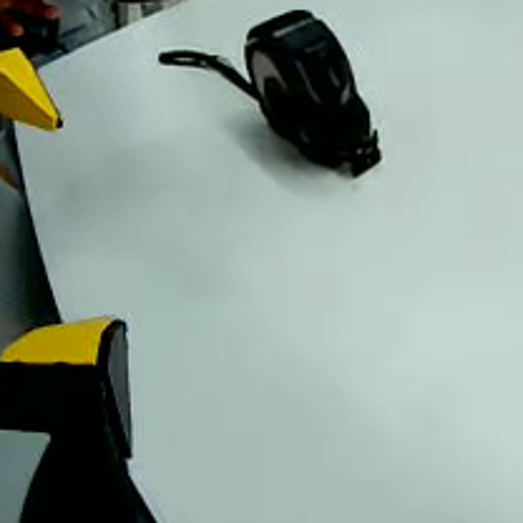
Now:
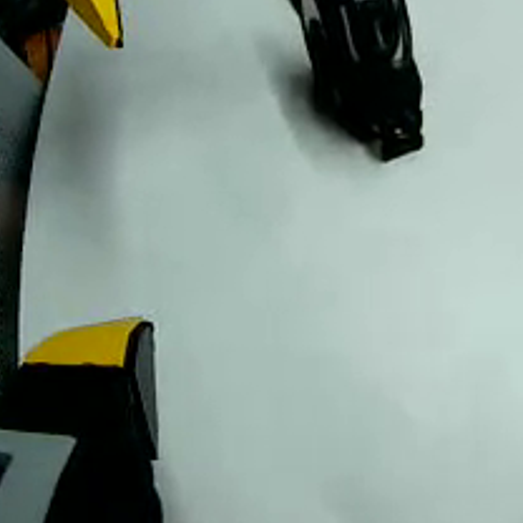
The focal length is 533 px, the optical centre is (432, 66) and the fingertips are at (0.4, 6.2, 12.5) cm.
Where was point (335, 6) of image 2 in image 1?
[291, 61]
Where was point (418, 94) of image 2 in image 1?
[367, 119]
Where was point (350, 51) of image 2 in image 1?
[312, 95]
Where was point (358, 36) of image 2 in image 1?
[316, 82]
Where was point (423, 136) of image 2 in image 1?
[380, 151]
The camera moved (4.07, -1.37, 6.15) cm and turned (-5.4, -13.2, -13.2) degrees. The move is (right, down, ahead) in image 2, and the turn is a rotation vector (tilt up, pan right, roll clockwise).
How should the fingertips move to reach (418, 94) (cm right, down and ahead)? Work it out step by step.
In image 1: (367, 119)
Lens distortion: small
With the camera's turn undone = (367, 119) rotated by (5.4, 13.2, 13.2) degrees = (485, 67)
Disparity in x = 485 - 418 = 67 px
Pixels from centre = 485 - 432 = 53 px
Depth = (focal length · move right - pixels from centre · move ahead) / disparity = (533 · 4.07 - 53 · 6.15) / 67 = (2169.31 - 325.95) / 67 = 1843.36 / 67 = 27.5 cm
Right of the camera = (x - centre x) · depth / focal length = (418 - 432) · 27.5 / 533 = -0.7 cm
Down from the camera = (y - centre y) · depth / focal length = (94 - 66) · 27.5 / 533 = 1.4 cm
From the fingertips = (right, down, depth) - fingertips = (-0.7, 1.4, 27.5) - (0.4, 6.2, 12.5) = (-1.1, -4.8, 15.0) cm
Between the fingers? no
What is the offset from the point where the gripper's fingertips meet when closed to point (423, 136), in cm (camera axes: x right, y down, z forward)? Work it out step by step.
In image 1: (380, 151)
Lens distortion: small
With the camera's turn undone = (380, 151) rotated by (5.4, 13.2, 13.2) degrees = (490, 100)
Disparity in x = 490 - 423 = 67 px
Pixels from centre = 490 - 432 = 58 px
Depth = (focal length · move right - pixels from centre · move ahead) / disparity = (533 · 4.07 - 58 · 6.15) / 67 = (2169.31 - 356.7) / 67 = 1812.61 / 67 = 27.1 cm
Right of the camera = (x - centre x) · depth / focal length = (423 - 432) · 27.1 / 533 = -0.5 cm
Down from the camera = (y - centre y) · depth / focal length = (136 - 66) · 27.1 / 533 = 3.6 cm
From the fingertips = (right, down, depth) - fingertips = (-0.5, 3.6, 27.1) - (0.4, 6.2, 12.5) = (-0.9, -2.6, 14.6) cm
Between the fingers? no
